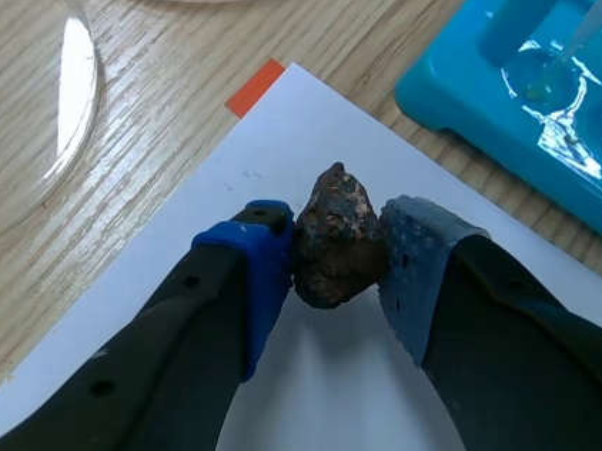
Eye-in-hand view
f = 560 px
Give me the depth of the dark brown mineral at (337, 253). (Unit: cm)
The depth is 11.5 centimetres.

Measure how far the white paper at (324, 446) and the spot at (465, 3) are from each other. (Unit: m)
They're about 0.112 metres apart.

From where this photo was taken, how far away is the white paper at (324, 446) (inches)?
Close to 4.6 inches.

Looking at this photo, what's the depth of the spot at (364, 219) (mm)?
I'd estimate 116 millimetres.

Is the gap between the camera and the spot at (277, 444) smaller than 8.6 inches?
yes

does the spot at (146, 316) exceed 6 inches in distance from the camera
no

